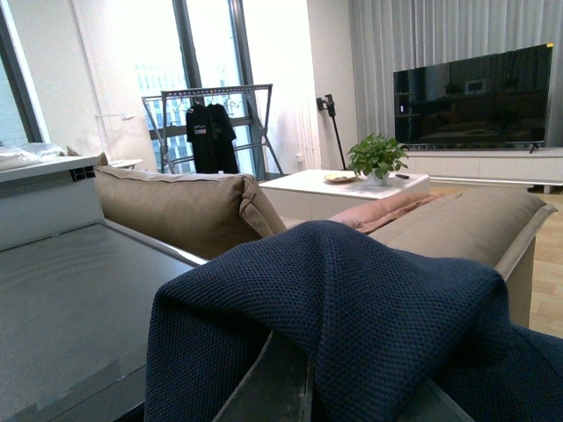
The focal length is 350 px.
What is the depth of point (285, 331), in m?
0.07
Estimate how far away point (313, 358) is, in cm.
6.4
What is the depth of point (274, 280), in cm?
7.6
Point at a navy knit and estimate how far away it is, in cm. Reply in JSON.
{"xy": [369, 298], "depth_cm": 6.9}
